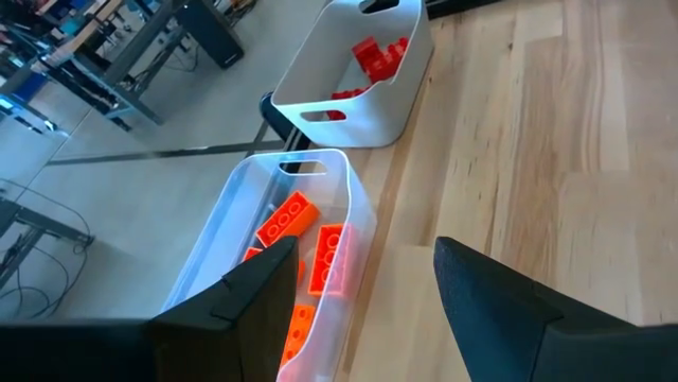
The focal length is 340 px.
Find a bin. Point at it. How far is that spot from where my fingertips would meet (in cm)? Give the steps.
Where the fingertips would meet: pixel (373, 254), depth ≈ 11.0 cm
Bin: pixel (323, 72), depth ≈ 45.5 cm
Ahead = object depth - fingertip depth = 45.5 - 11.0 = 34.5 cm
Right of the fingertips ≈ -3.3 cm
Down from the fingertips ≈ -18.0 cm
Straight-line distance = sqrt(ahead^2 + right^2 + down^2) = sqrt(34.5^2 + (-3.3)^2 + (-18.0)^2) = 39.1 cm
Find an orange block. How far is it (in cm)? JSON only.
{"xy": [292, 218], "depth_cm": 35.9}
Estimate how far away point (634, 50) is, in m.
0.297
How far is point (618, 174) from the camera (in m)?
0.250
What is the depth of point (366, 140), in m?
0.376
